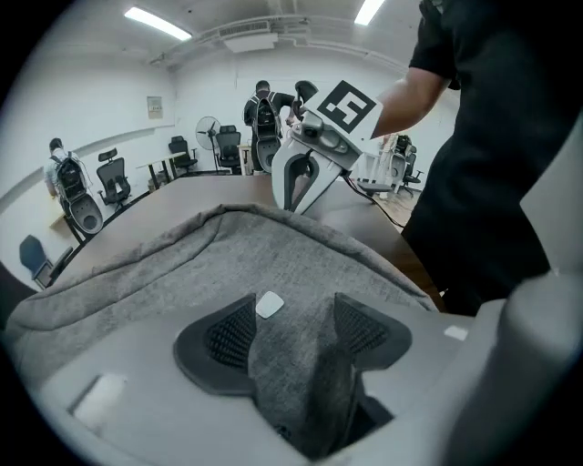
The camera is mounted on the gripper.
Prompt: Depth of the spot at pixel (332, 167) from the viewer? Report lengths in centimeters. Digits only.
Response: 17.4

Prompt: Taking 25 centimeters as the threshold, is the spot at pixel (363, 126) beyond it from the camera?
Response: Nope

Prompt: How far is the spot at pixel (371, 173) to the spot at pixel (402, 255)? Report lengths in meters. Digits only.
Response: 3.377

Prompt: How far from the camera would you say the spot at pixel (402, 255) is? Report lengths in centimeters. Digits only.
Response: 20.4

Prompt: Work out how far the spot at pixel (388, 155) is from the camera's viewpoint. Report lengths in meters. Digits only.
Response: 2.341

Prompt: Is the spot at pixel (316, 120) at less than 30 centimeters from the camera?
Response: Yep

